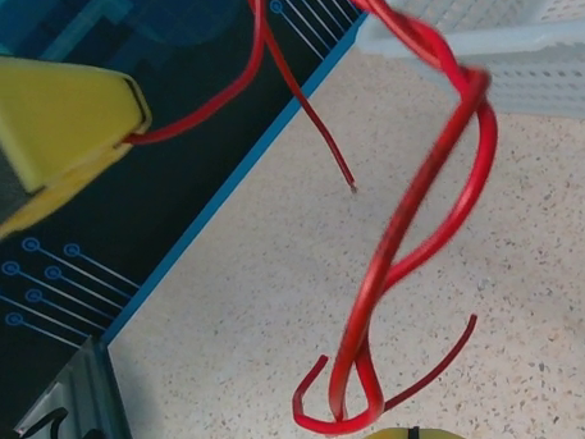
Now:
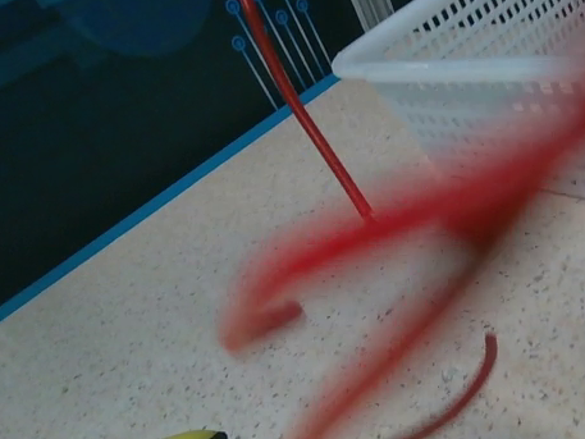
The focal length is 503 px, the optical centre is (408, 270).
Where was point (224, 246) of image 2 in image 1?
[304, 202]
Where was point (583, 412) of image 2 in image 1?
[576, 300]
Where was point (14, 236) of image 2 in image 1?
[144, 219]
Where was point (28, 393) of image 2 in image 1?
[192, 338]
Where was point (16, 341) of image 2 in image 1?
[170, 301]
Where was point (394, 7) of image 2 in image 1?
out of view
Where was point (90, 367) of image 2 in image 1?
[228, 314]
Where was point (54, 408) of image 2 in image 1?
[212, 346]
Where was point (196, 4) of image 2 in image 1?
out of view
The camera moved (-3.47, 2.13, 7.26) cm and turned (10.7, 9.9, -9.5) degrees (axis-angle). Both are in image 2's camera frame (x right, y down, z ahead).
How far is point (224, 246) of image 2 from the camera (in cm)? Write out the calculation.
Match in image 1: (304, 202)
Lens distortion: small
Corrected for the turn = (304, 202) rotated by (-10.7, -9.9, 9.5) degrees = (217, 271)
Parallax in y = 271 - 246 = 25 px
Pixels from centre = 271 - 270 = 1 px
Depth = (focal length · move down - pixels from centre · move ahead) / parallax = (503 · 2.13 - 1 · 7.26) / 25 = (1071.39 - 7.26) / 25 = 1064.13 / 25 = 42.6 cm
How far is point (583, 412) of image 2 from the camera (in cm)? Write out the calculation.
Match in image 1: (576, 300)
Lens distortion: small
Corrected for the turn = (576, 300) rotated by (-10.7, -9.9, 9.5) degrees = (473, 413)
Parallax in x = 473 - 583 = -110 px
Pixels from centre = 473 - 408 = 65 px
Depth = (focal length · move right - pixels from centre · move ahead) / parallax = (503 · (-3.47) - 65 · 7.26) / (-110) = (-1745.41 - 471.9) / (-110) = -2217.31 / (-110) = 20.2 cm
